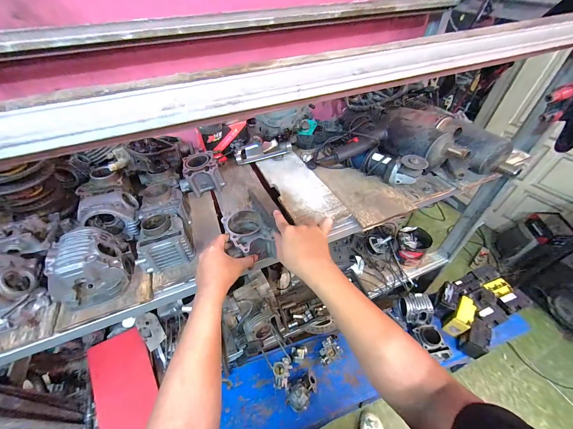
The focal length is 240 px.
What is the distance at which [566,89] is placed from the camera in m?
0.551

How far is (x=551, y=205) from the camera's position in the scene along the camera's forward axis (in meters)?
1.514

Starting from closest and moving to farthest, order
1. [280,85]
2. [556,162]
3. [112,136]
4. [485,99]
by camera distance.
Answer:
[112,136]
[280,85]
[556,162]
[485,99]

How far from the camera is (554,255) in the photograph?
1.398 metres

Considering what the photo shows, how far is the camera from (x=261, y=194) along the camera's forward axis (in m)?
0.540

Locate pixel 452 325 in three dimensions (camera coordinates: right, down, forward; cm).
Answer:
(65.0, 43.5, 95.0)

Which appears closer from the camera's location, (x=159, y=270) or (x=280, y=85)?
(x=280, y=85)

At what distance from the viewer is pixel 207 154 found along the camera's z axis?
0.735 m

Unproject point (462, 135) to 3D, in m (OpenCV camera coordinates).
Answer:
(0.527, -0.238, 0.725)

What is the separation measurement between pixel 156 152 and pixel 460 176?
33.58 inches

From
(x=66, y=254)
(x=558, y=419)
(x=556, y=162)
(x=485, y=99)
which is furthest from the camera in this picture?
(x=485, y=99)

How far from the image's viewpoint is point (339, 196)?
70.5 cm

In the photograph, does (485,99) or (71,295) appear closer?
(71,295)

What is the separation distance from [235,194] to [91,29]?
49.9 cm

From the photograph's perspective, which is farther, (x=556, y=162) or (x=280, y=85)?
(x=556, y=162)

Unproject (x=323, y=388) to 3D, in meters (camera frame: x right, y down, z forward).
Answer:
(0.134, 0.626, 0.869)

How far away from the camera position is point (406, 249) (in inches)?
43.67

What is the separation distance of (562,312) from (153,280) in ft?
6.626

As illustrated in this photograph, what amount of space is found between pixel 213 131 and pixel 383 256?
3.067ft

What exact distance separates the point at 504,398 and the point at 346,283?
1.479 m

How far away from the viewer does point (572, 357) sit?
4.008 feet

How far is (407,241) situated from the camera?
43.24 inches

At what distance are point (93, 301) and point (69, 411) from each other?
0.644 metres
